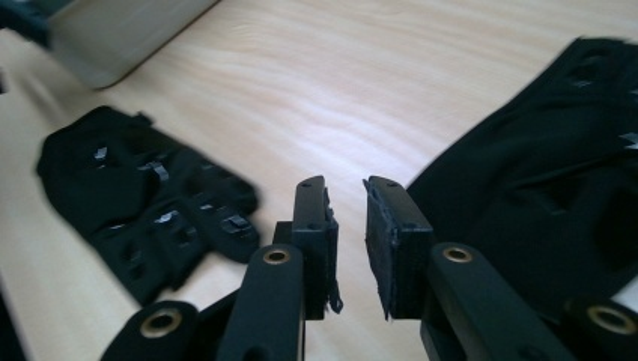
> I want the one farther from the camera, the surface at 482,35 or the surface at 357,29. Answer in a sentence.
For the surface at 482,35 versus the surface at 357,29, the deeper object is the surface at 357,29.
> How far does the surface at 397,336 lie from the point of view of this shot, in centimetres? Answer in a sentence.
The surface at 397,336 lies at roughly 15.6 cm from the camera.
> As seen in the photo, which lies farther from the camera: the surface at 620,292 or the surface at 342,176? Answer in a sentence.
Comparing the surface at 620,292 with the surface at 342,176, the object at greater depth is the surface at 342,176.
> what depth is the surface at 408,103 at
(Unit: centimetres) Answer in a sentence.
The camera sees the surface at 408,103 at a depth of 22.4 cm.
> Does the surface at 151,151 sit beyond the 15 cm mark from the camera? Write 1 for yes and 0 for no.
1
